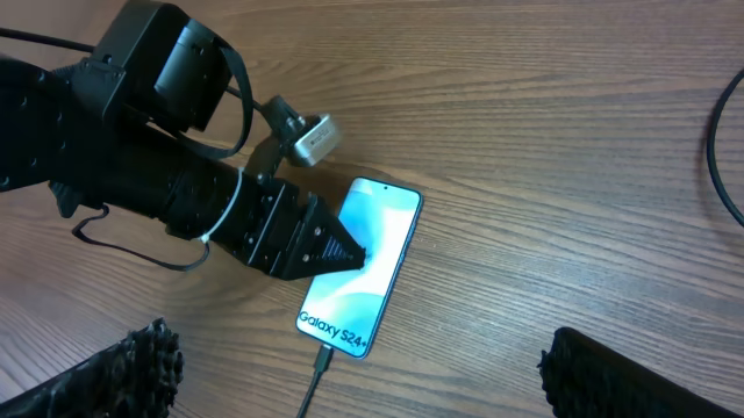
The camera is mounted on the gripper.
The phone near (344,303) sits 25.6 cm from the gripper's fingertips.
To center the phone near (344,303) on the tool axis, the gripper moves 2.3 cm left and 15.2 cm down.
